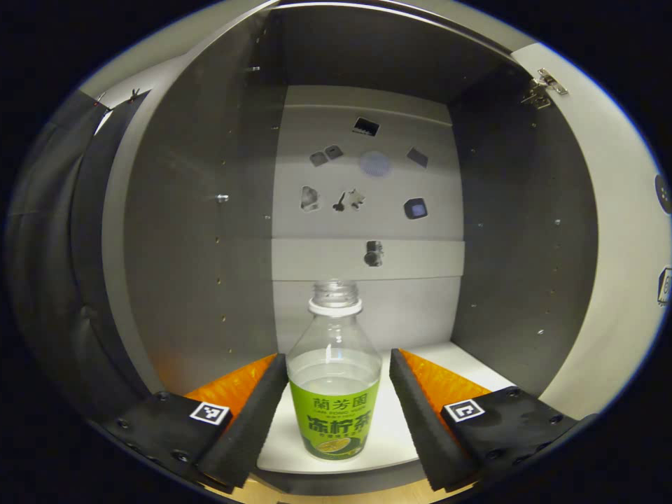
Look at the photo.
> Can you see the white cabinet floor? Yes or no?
yes
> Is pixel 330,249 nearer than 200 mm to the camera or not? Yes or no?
no
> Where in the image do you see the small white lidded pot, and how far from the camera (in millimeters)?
I'd need a view that shows the small white lidded pot, and this one doesn't.
